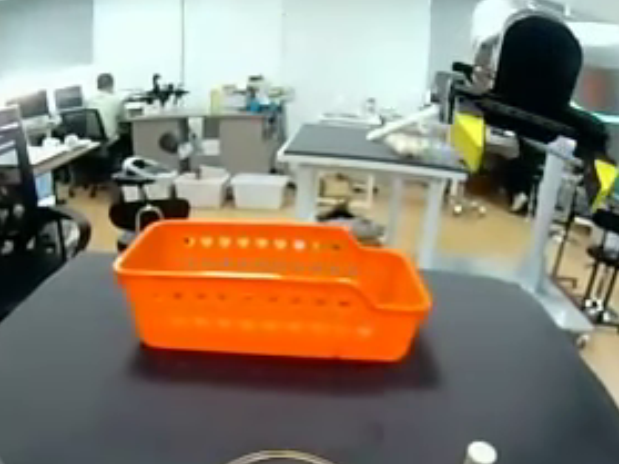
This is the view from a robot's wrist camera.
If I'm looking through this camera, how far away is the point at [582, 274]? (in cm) Around 304.3 cm
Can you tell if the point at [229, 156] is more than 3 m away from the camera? Yep
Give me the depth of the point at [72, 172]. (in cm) Around 427.6 cm
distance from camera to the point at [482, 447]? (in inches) Around 11.7 in
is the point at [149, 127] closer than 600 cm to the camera Yep
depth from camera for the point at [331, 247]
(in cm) Around 53.8 cm
